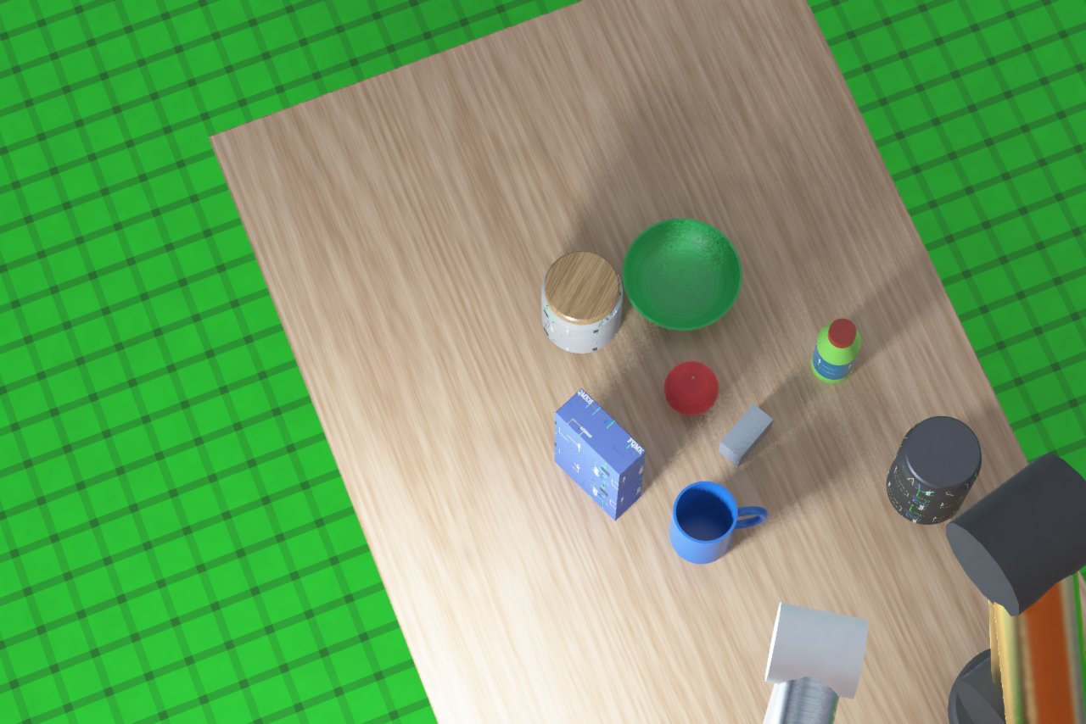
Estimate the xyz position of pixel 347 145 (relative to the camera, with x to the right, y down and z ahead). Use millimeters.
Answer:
(-226, -251, 3046)

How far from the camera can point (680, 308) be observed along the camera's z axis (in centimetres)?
297.7

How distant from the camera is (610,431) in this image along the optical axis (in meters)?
2.744

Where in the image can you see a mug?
(708,521)

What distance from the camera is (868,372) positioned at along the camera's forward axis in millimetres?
2957

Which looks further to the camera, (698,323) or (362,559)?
(362,559)

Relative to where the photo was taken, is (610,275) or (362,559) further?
(362,559)

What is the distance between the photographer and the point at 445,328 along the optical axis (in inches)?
117.10

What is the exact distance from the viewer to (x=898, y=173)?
3.834 meters

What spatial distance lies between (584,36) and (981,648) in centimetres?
84.7

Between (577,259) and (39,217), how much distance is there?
120.7 cm

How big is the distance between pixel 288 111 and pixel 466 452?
1.520ft

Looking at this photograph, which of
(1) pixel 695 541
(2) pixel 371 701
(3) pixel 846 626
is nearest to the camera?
(3) pixel 846 626

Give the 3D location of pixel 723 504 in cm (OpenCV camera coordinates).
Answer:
(19.6, 15.4, 286.5)

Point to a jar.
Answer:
(581, 302)

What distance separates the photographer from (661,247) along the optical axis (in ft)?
9.821

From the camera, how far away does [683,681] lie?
2.846m

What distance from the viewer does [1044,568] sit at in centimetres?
237.0

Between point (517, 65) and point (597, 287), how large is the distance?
0.344m
